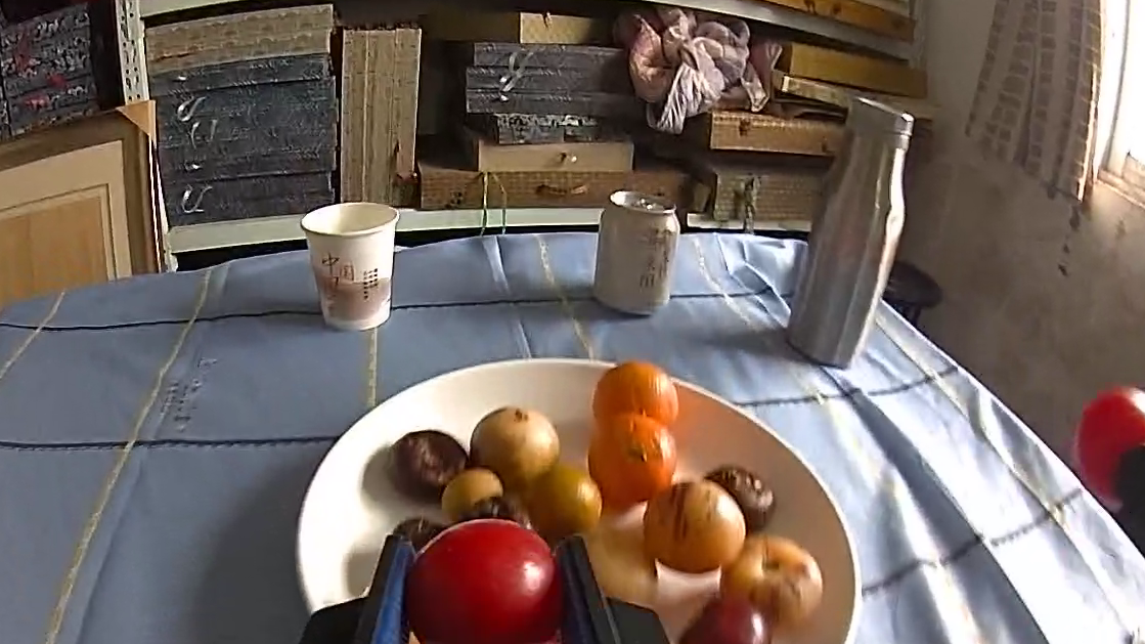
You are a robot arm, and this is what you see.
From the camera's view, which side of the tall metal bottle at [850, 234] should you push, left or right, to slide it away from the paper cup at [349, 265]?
left
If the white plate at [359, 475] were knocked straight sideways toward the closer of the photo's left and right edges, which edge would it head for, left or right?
left
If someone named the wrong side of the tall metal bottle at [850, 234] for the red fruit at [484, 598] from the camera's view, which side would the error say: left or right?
right
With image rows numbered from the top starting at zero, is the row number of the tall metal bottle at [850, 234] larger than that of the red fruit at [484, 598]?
no
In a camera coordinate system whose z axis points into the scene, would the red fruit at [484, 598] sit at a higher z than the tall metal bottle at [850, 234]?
no
